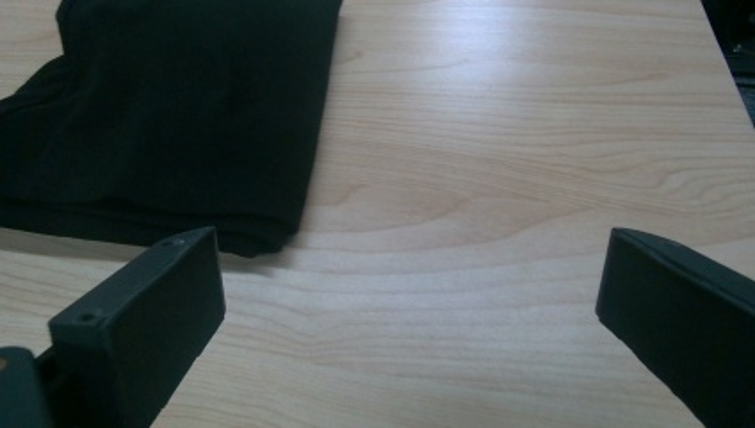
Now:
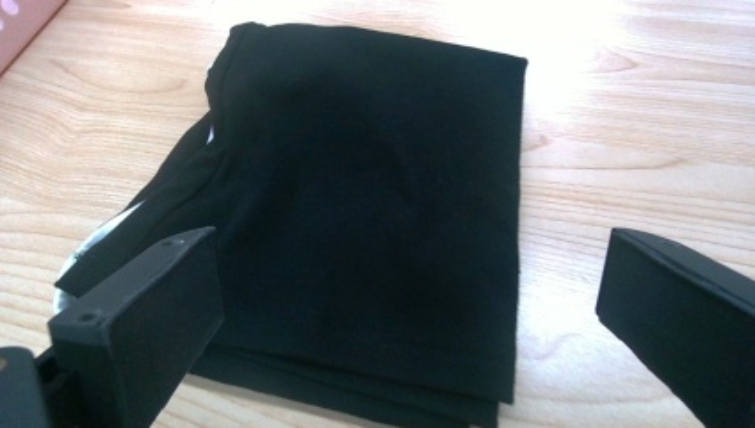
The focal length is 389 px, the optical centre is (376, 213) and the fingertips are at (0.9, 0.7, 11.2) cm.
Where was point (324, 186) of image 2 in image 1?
[155, 85]
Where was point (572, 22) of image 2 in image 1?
out of view
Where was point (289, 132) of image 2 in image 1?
[125, 46]
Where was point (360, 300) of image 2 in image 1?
[175, 161]
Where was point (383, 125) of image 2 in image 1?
[210, 38]
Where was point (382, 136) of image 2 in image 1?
[208, 46]
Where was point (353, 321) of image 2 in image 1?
[166, 175]
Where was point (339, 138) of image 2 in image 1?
[170, 48]
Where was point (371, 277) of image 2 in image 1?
[186, 145]
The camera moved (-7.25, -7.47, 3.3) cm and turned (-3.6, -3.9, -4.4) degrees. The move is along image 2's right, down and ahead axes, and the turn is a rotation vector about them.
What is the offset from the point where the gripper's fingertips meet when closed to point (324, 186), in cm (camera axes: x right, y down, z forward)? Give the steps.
Same point in image 1: (155, 85)
Lens distortion: small
Corrected for the turn = (155, 85) rotated by (3.6, 3.9, 4.4) degrees = (195, 47)
Parallax in y = 47 − 186 = -139 px
Pixels from centre = 47 − 213 = -166 px
Depth = (focal length × move down − pixels from centre × move ahead) ÷ parallax = (389 × (-7.47) − (-166) × 3.3) ÷ (-139) = (-2905.83 − (-547.8)) ÷ (-139) = -2358.03 ÷ (-139) = 17.0 cm
Right of the camera = (x − centre x) × depth ÷ focal length = (324 − 376) × 17.0 ÷ 389 = -2.3 cm
Down from the camera = (y − centre y) × depth ÷ focal length = (186 − 213) × 17.0 ÷ 389 = -1.2 cm
Offset = (right, down, depth) − fingertips = (-2.3, -1.2, 17.0) − (0.9, 0.7, 11.2) = (-3.2, -1.9, 5.8) cm
Between the fingers? no
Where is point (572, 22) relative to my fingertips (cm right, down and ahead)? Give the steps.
Same point in image 1: out of view, so can't triangulate
Depth by eye ≈ 23.3 cm
Right of the camera ≈ 11.9 cm
Down from the camera ≈ -11.6 cm
Offset = (right, down, depth) − fingertips = (11.9, -11.6, 23.3) − (0.9, 0.7, 11.2) = (11.0, -12.3, 12.1) cm
Between the fingers? no
